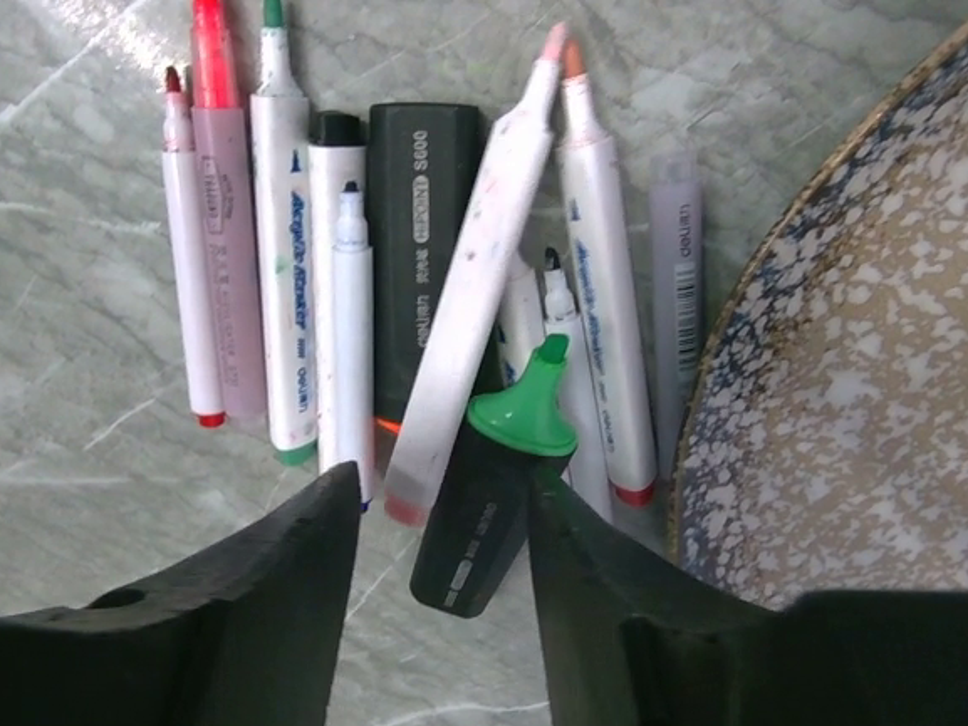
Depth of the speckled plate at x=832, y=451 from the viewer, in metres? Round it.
0.16 m or so.

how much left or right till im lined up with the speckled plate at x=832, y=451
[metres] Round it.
Should be 0.10 m right.

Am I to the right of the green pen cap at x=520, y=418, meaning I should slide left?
no

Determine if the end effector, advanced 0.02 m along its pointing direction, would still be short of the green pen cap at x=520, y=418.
no

